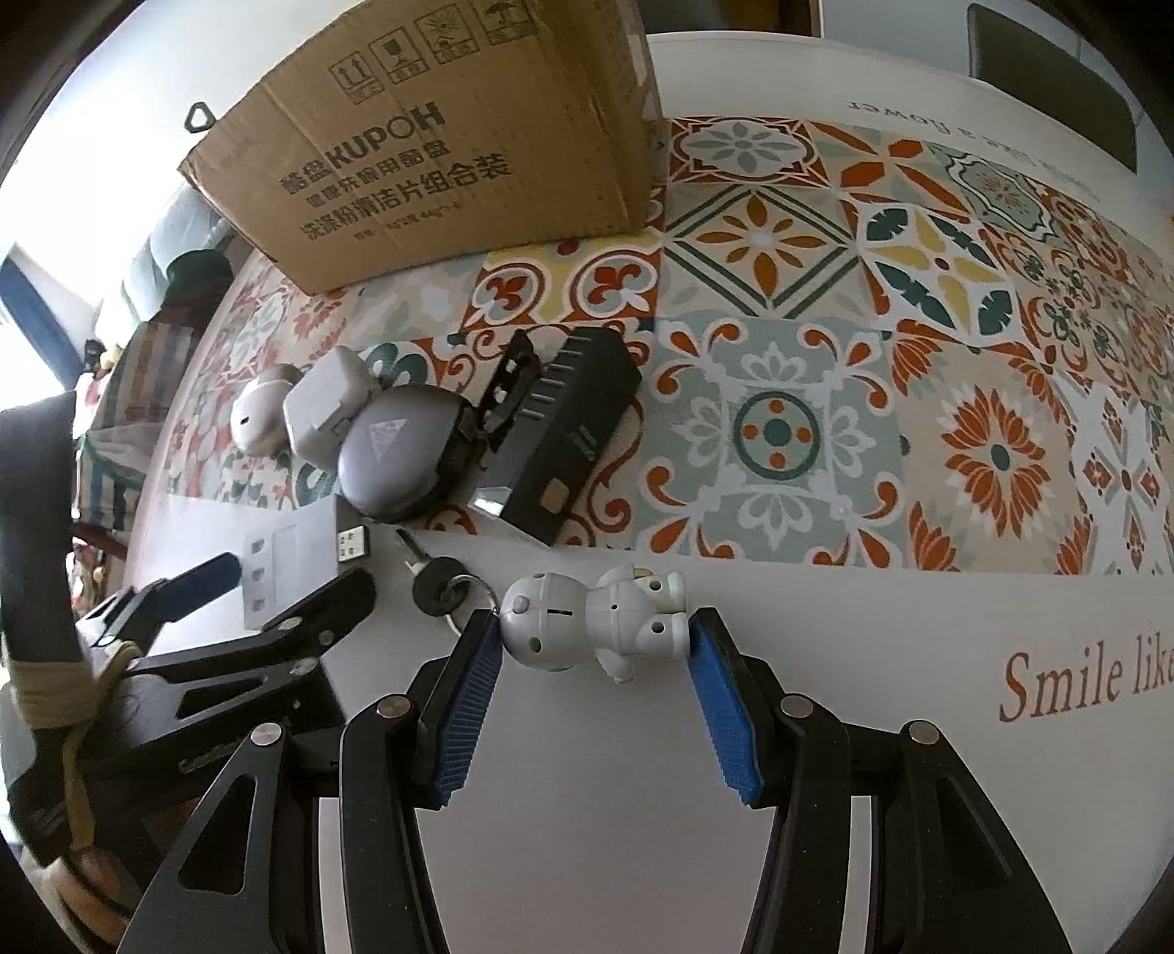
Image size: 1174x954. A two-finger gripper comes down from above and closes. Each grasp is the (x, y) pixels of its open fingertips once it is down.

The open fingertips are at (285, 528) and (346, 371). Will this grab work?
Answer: No

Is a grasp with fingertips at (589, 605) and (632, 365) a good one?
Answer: No

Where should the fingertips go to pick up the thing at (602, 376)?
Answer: [[398, 557], [445, 380]]

